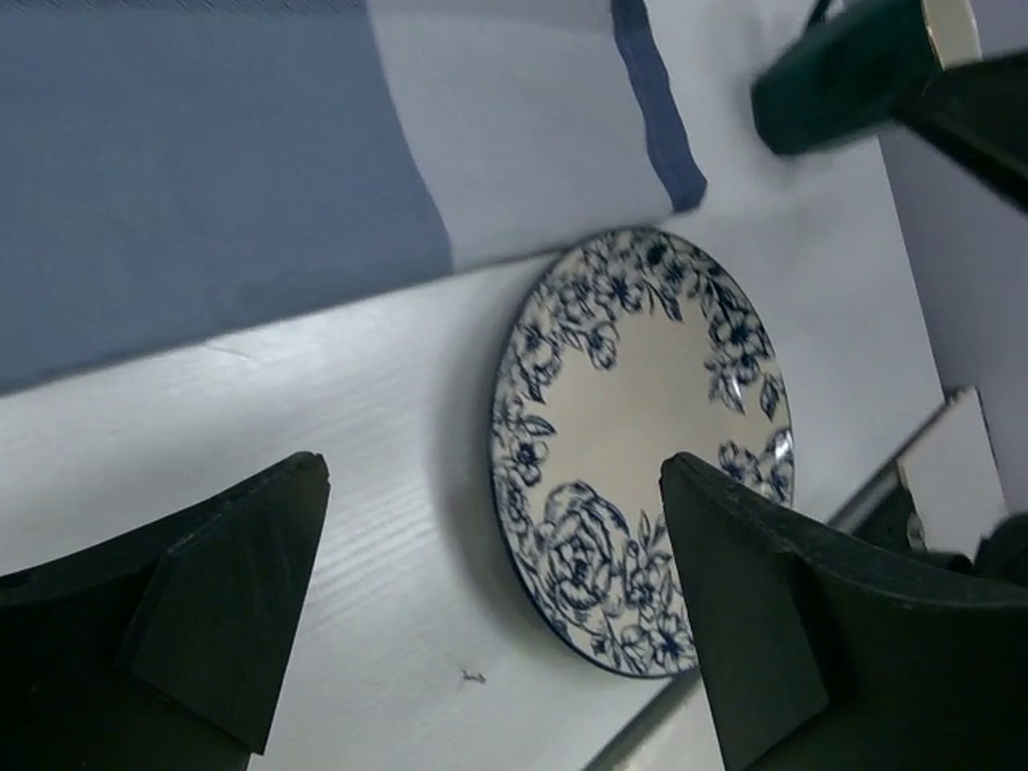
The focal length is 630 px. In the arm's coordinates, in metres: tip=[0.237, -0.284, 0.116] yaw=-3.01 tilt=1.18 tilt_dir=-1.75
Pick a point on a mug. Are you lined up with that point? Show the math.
Mug: at (837, 84)
Where the gripper would land, going straight down: (344, 481)
Offset right in the image ~ 0.275 m
Offset up in the image ~ 0.242 m
Image right, in the arm's axes = (cos(yaw), sin(yaw)) = (cos(-3.01), sin(-3.01)) = (-0.991, -0.131)
Image up, in the arm's axes = (-sin(yaw), cos(yaw)) = (0.131, -0.991)
Move = offset right * image right + offset up * image up = 0.275 * (-0.991, -0.131) + 0.242 * (0.131, -0.991) = (-0.241, -0.276) m
Target = tip + move = (0.237, -0.284) + (-0.241, -0.276) = (-0.004, -0.560) m
Distance to move = sqrt((-0.241)**2 + (-0.276)**2) = 0.366 m
Lined up (within 0.02 m)? 0.366 >= 0.02, so no
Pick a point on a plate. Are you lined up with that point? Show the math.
Plate: at (636, 362)
Where the gripper would land, going straight down: (344, 481)
Offset right in the image ~ 0.148 m
Offset up in the image ~ 0.062 m
Image right, in the arm's axes = (cos(yaw), sin(yaw)) = (cos(-3.01), sin(-3.01)) = (-0.991, -0.131)
Image up, in the arm's axes = (-sin(yaw), cos(yaw)) = (0.131, -0.991)
Move = offset right * image right + offset up * image up = 0.148 * (-0.991, -0.131) + 0.062 * (0.131, -0.991) = (-0.139, -0.081) m
Target = tip + move = (0.237, -0.284) + (-0.139, -0.081) = (0.098, -0.365) m
Distance to move = sqrt((-0.139)**2 + (-0.081)**2) = 0.161 m
Lined up (within 0.02 m)? 0.161 >= 0.02, so no
